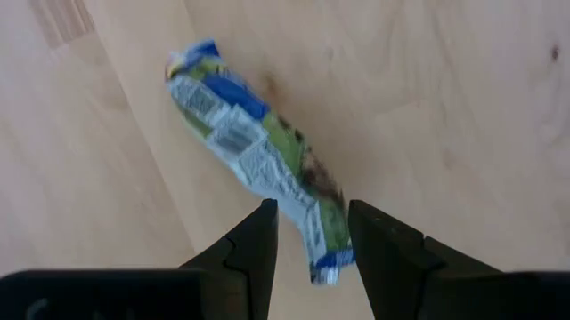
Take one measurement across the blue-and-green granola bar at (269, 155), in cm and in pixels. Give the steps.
Physical size ≈ 3.3 cm
Edges: (240, 179), (300, 132)
Apparent size = √((300 − 240)² + (179 − 132)²) = 76 px
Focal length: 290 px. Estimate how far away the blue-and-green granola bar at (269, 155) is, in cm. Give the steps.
Depth = focal length × physical size ÷ apparent size = 290 × 3.3 ÷ 76 = 12.6 cm
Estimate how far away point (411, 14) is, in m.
0.129
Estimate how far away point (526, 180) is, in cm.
14.0
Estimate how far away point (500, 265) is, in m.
0.149
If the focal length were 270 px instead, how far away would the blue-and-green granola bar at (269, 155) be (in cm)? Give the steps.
Depth = focal length × physical size ÷ apparent size = 270 × 3.3 ÷ 76 = 11.7 cm
